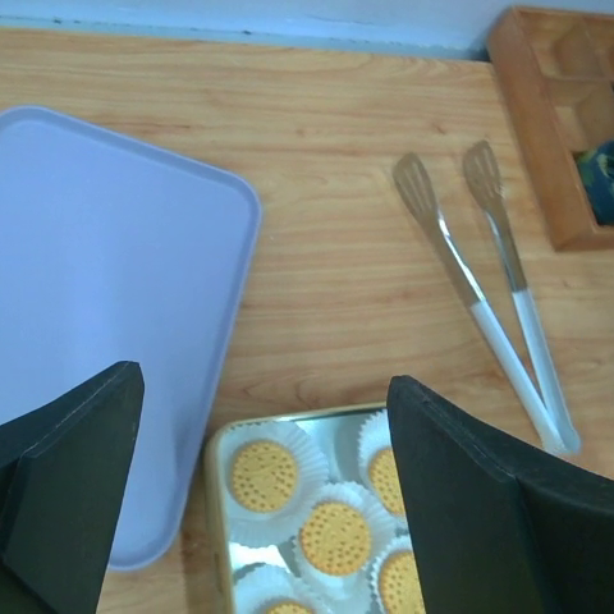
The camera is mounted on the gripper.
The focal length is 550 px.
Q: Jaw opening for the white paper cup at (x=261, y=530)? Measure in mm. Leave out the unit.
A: 75
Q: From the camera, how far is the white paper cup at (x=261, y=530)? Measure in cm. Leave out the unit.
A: 37.1
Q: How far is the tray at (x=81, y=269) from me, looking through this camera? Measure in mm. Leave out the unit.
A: 409
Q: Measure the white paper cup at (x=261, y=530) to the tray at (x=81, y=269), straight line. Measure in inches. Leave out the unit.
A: 8.9
